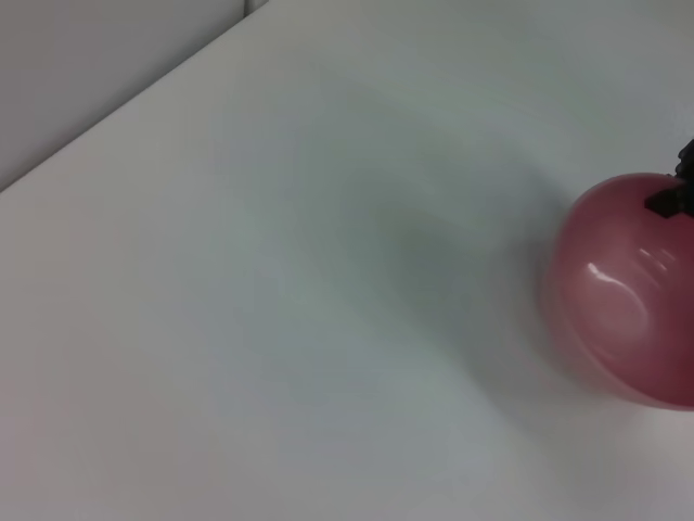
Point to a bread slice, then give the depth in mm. This photo doesn't show any bread slice.
Locate the bowl with one point. <629, 294>
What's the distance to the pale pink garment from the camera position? I can't see the pale pink garment here.
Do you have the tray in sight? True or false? false
